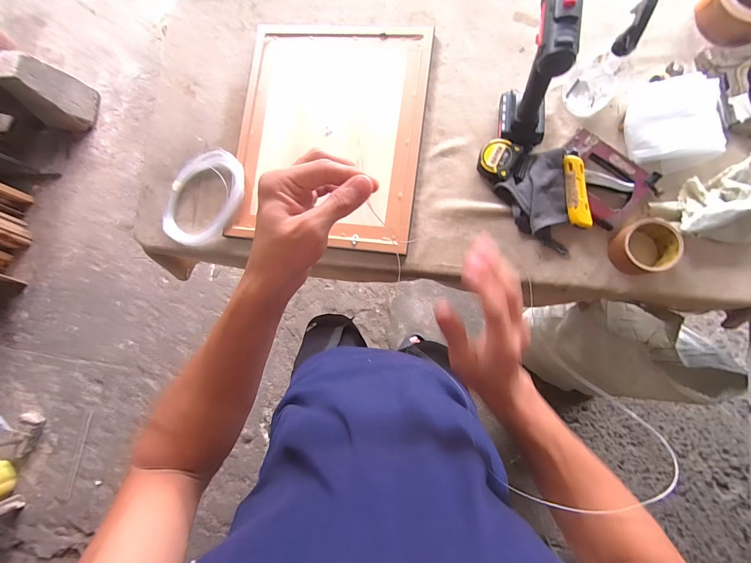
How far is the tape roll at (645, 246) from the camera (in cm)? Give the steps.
Edges: (607, 246), (684, 246)
Real size ≈ 12.8 cm
Apparent size = 684 - 607 = 77 px
Focal length ≈ 320 px
Depth = focal length * real size / apparent size = 320 * 12.8 / 77 = 53.2 cm
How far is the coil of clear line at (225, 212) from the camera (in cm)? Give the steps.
Edges: (227, 151), (181, 244)
Real size ≈ 21.8 cm
Apparent size = sqrt((227 - 181)^2 + (244 - 151)^2) = 104 px
Depth = focal length * real size / apparent size = 320 * 21.8 / 104 = 67.1 cm
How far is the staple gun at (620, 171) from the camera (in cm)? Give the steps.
Edges: (565, 143), (652, 196)
Real size ≈ 18.2 cm
Apparent size = sqrt((652 - 565)^2 + (196 - 143)^2) = 102 px
Depth = focal length * real size / apparent size = 320 * 18.2 / 102 = 57.1 cm
